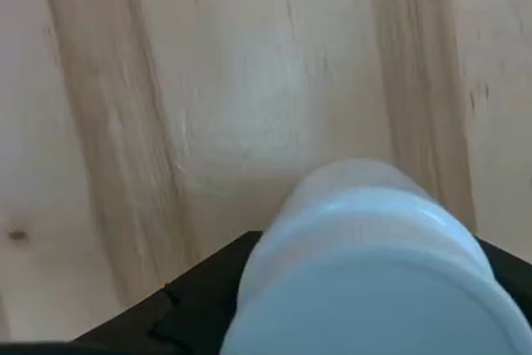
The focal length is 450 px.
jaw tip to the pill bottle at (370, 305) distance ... 5 centimetres
